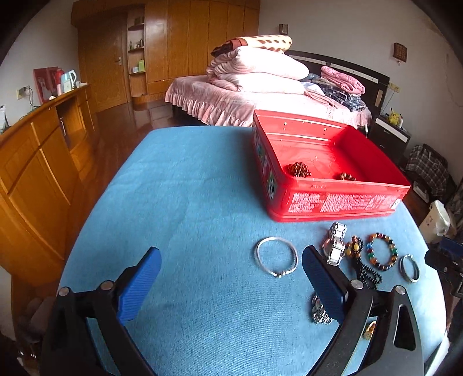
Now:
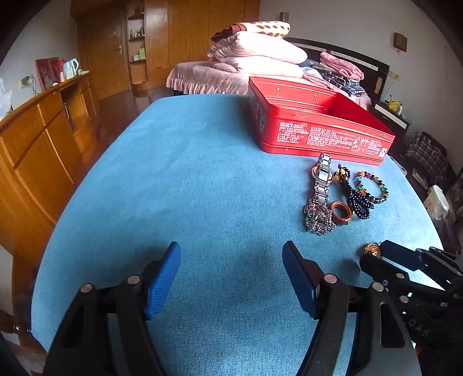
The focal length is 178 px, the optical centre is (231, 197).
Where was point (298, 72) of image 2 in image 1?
[300, 89]
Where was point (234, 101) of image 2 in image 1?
[237, 137]
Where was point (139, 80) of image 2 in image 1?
[138, 93]
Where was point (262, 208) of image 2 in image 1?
[269, 303]
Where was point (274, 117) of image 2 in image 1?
[288, 189]
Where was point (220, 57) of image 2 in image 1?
[219, 74]
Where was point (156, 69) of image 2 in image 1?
[155, 82]
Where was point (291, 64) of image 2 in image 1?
[292, 80]
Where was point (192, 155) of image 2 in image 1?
[190, 228]
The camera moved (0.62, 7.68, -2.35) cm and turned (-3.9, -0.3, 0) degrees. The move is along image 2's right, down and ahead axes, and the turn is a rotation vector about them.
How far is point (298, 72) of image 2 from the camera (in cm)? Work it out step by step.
Match in image 1: (300, 89)
Lens distortion: too large to triangulate
Depth by eye: about 108.8 cm
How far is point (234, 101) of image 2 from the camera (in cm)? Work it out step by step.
Match in image 1: (237, 137)
Lens distortion: too large to triangulate
Depth by eye: about 38.0 cm
